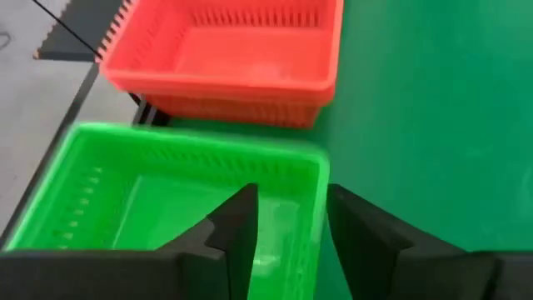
<question>To center the orange-red basket at (x=230, y=59) on the gripper's axis, what sideways and vertical motion is required?</question>
<answer>46 mm left and 51 mm up</answer>
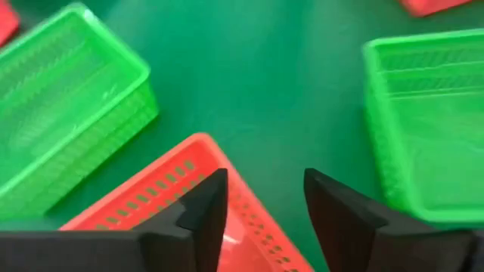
<question>To center the green basket at (x=78, y=103) on the gripper's axis, what sideways and vertical motion is required?</question>
<answer>172 mm left and 7 mm up</answer>
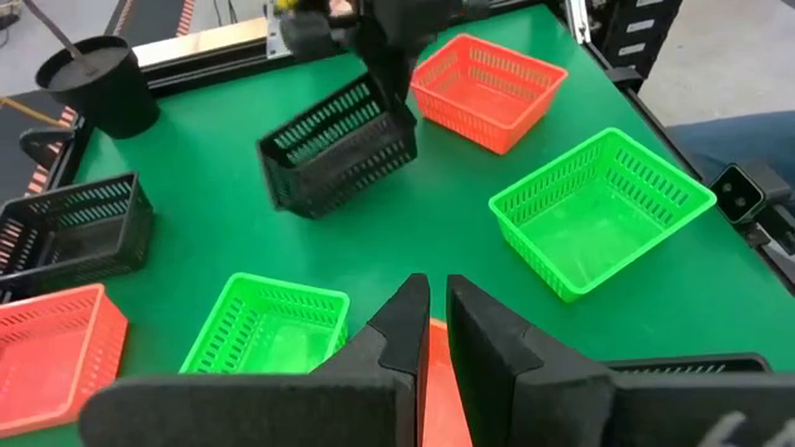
<question>To center the green basket at (x=275, y=329) on the gripper's axis, what sideways and vertical motion is required?</question>
<answer>130 mm left and 167 mm down</answer>
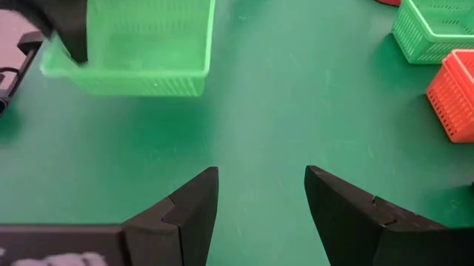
<question>To center the green basket at (x=418, y=34) on the gripper's axis, what sideways and vertical motion is required?</question>
<answer>256 mm right and 72 mm up</answer>
